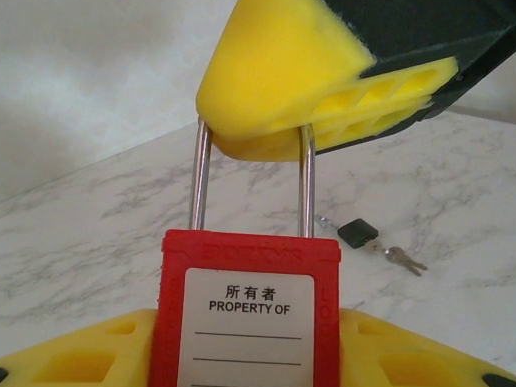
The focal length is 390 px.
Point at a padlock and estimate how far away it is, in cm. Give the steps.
Pixel: (244, 374)
Edge pixels: (161, 285), (338, 286)
Size in the image = √((338 - 161)² + (286 - 285)²) = 177 px
Actual size ≈ 3.6 cm
Distance = focal length · actual size / size in the image = 390 · 3.6 / 177 = 7.9 cm
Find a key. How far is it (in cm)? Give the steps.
Pixel: (395, 254)
Edge pixels: (387, 249), (420, 273)
Size in the image = √((420 - 387)² + (273 - 249)²) = 41 px
Actual size ≈ 3.9 cm
Distance = focal length · actual size / size in the image = 390 · 3.9 / 41 = 37.1 cm
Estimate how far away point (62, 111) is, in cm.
59.3
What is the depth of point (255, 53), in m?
0.09
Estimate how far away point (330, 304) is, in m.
0.08
